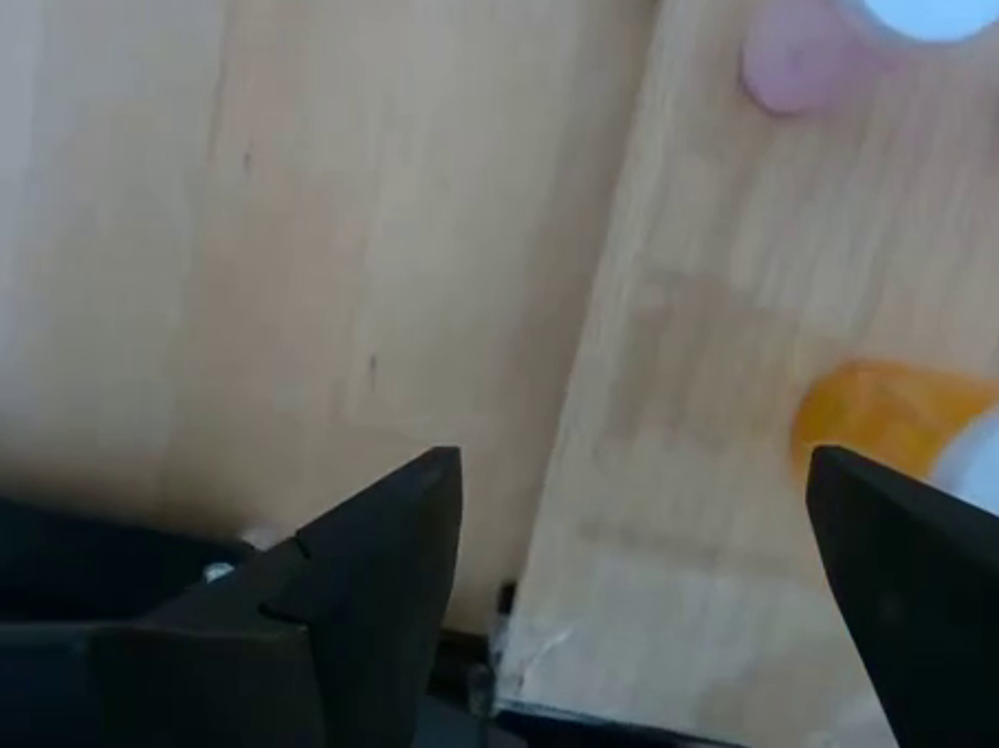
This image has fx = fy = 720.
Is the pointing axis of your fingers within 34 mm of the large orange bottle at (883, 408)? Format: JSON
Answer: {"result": false}
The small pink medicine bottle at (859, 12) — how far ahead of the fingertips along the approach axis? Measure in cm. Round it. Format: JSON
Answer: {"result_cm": 7}
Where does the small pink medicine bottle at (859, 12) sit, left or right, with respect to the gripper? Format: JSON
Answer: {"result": "right"}
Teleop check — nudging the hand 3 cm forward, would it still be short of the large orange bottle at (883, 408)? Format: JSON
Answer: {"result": true}
